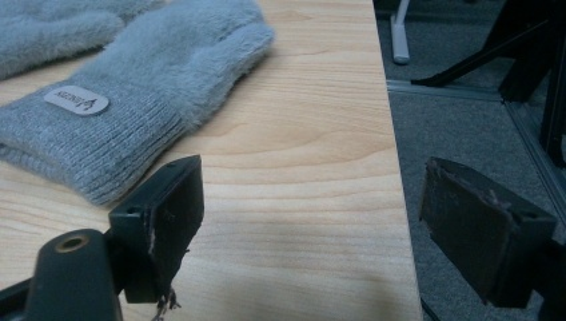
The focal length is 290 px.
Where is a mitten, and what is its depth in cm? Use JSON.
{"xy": [87, 130], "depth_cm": 13.3}
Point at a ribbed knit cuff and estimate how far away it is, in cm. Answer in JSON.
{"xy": [95, 151], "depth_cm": 12.9}
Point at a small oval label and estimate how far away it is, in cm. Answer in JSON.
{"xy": [74, 98], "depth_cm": 14.6}
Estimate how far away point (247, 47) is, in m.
0.20
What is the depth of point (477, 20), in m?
1.32
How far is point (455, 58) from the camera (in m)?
1.09
